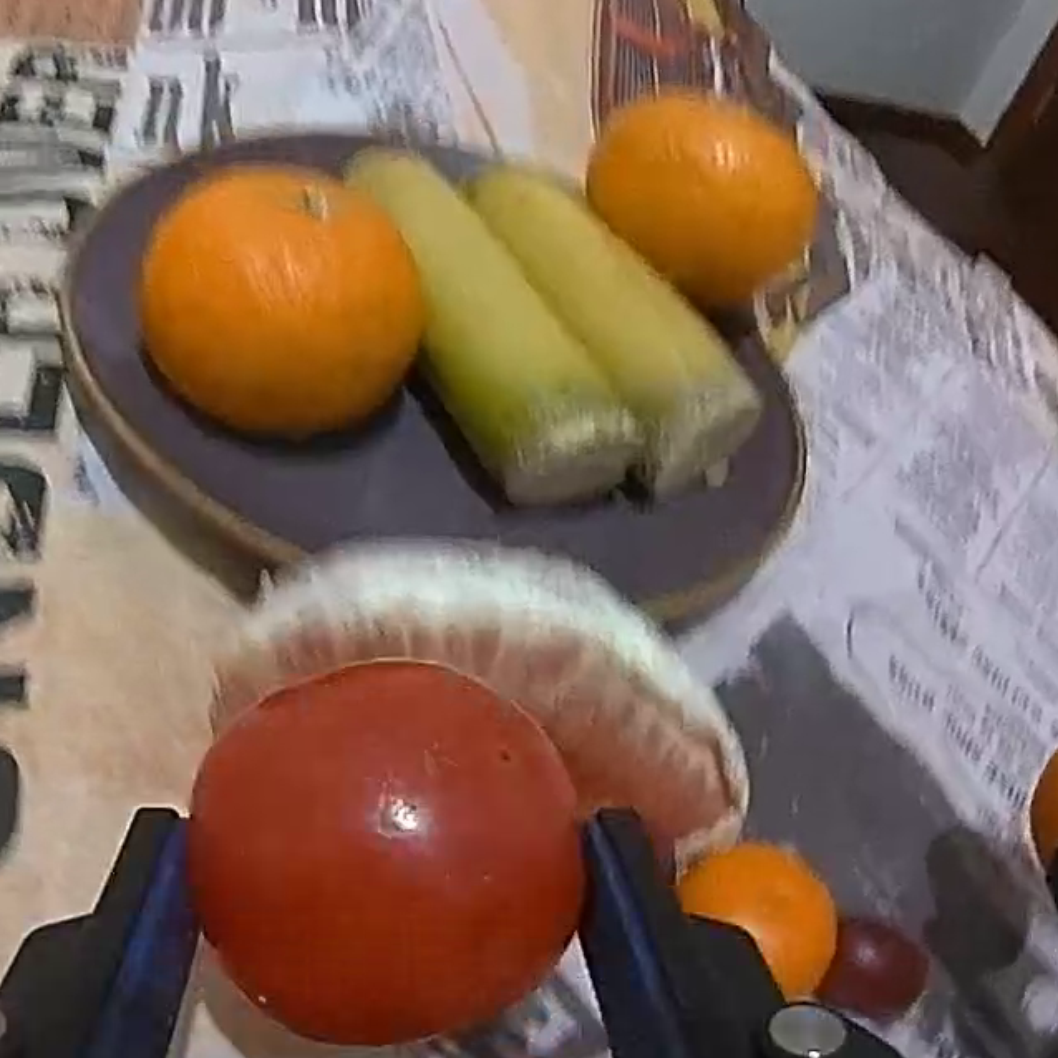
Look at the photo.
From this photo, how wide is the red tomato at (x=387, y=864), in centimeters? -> Roughly 4.3cm.
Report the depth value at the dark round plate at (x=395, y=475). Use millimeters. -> Looks like 230mm.
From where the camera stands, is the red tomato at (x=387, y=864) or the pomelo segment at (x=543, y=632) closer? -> The red tomato.
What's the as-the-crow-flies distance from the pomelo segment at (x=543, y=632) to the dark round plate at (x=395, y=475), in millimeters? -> 74mm
